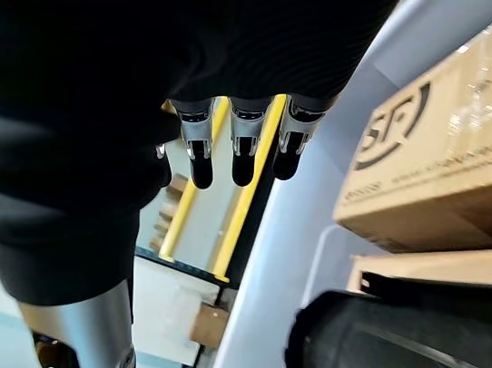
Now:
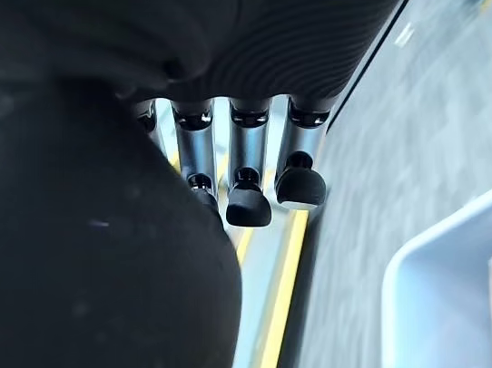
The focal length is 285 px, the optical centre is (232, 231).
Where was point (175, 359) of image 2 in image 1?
on the gripper
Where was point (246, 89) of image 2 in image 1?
on the gripper
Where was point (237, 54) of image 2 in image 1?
on the gripper
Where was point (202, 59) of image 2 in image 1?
on the gripper
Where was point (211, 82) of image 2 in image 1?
on the gripper
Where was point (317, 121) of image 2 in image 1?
on the gripper
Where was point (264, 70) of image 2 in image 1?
on the gripper
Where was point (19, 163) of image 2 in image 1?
out of view
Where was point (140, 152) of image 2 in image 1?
on the gripper
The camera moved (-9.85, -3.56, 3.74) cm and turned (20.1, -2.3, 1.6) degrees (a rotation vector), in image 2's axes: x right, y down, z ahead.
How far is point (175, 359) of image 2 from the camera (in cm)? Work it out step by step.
Same point in image 1: it moves with the camera, so can't triangulate
Depth by eye ≈ 6.0 cm
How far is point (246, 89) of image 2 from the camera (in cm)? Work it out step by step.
Same point in image 1: it moves with the camera, so can't triangulate
Depth by eye ≈ 7.7 cm
